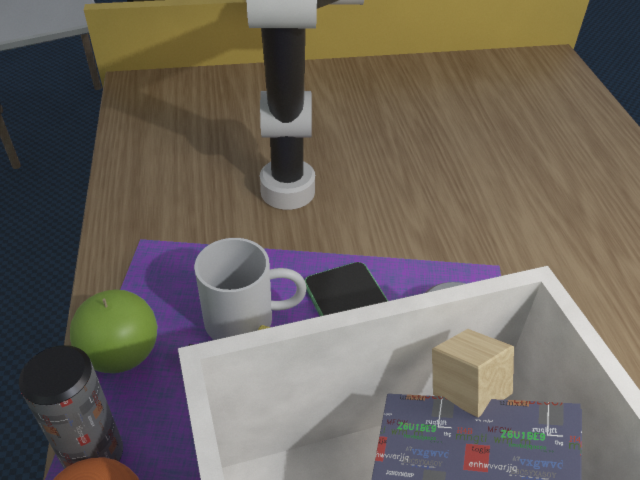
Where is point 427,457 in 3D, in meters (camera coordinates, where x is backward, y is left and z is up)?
(-0.469, -0.078, -0.157)

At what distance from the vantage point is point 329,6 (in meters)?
1.03

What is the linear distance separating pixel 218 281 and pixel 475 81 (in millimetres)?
593

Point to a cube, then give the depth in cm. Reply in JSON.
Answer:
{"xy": [472, 370], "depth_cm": 46.1}

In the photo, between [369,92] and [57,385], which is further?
[369,92]

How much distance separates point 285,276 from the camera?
648 millimetres

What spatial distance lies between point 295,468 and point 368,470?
65mm

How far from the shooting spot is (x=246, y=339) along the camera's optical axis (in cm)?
47.2

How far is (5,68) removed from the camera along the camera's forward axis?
2.74 m

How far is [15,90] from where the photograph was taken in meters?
2.62

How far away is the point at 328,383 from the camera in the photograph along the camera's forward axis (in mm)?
531

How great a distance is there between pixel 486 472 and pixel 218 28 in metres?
0.81

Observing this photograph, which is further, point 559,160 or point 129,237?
point 559,160

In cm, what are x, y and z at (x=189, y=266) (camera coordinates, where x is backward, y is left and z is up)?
(-75.2, 15.1, -3.1)

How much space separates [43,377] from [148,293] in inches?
9.41

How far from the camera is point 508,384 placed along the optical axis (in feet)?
1.60

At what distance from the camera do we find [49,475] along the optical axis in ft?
1.88

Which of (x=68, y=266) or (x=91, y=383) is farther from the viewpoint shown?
(x=68, y=266)
